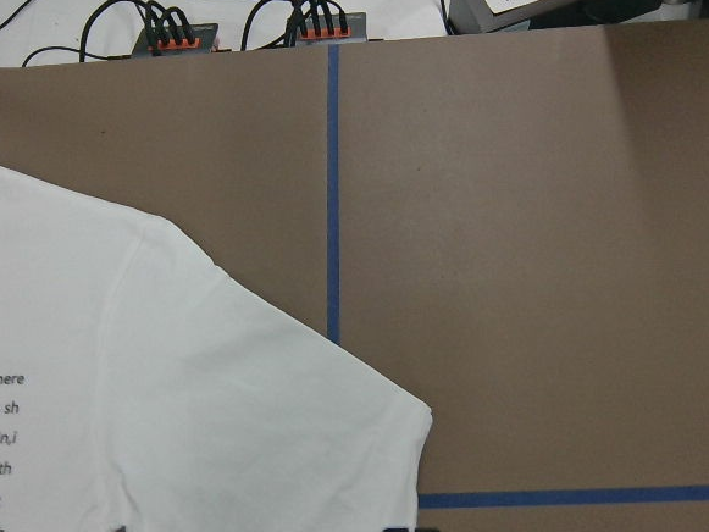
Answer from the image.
Operator: Under 0.2 meters from the camera, pixel column 586, row 294?
Robot: No.
Operator: Under 0.19 meters from the camera, pixel column 633, row 259?
Robot: No.
Operator: Under 0.93 meters from the camera, pixel column 189, row 431?
Robot: Yes.
Operator: Under 0.7 meters from the camera, pixel column 631, row 437?
Robot: Yes.
Operator: Under 0.6 meters from the camera, pixel column 593, row 331?
Robot: Yes.
Operator: Under 0.2 meters from the camera, pixel column 256, row 353?
Robot: No.
Operator: At what distance from the camera does pixel column 655, row 147 appear?
Robot: 0.475 meters.
